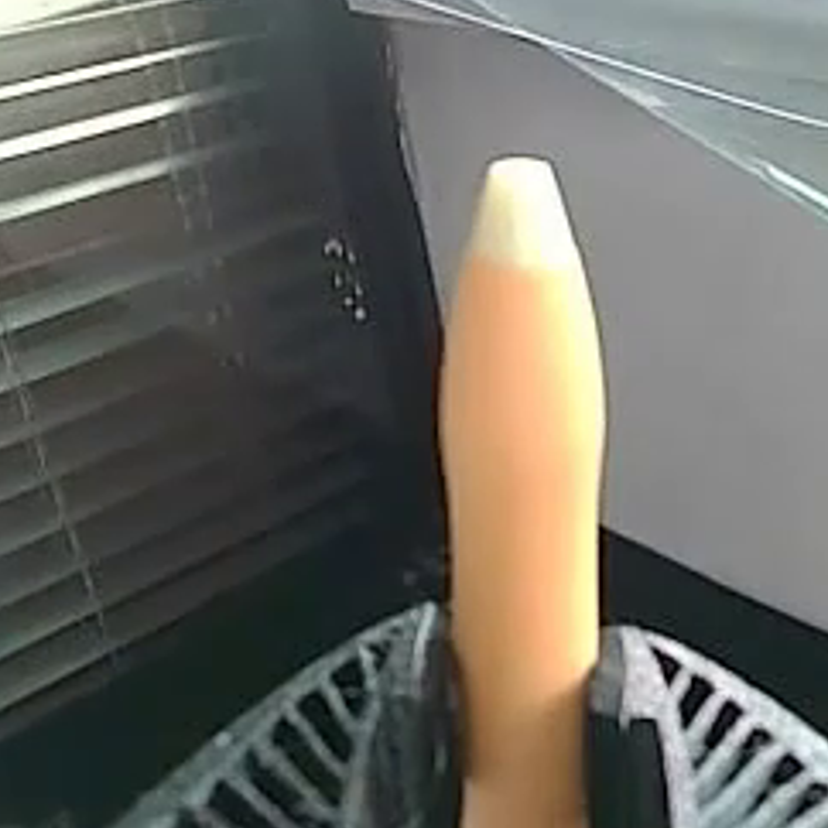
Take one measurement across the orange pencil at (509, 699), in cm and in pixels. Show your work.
Physical size ≈ 1.1 cm
Opposite edges: (456, 699), (586, 699)
Size in pixels = 586 − 456 = 130 px
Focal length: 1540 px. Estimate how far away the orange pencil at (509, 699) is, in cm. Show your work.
Distance from the camera = focal length × physical size ÷ size in pixels = 1540 × 1.1 ÷ 130 = 13.0 cm
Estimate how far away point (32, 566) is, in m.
0.759
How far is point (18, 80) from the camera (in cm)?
69.9
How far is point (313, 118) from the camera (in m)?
0.820
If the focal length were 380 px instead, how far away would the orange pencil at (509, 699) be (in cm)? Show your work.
Distance from the camera = focal length × physical size ÷ size in pixels = 380 × 1.1 ÷ 130 = 3.2 cm
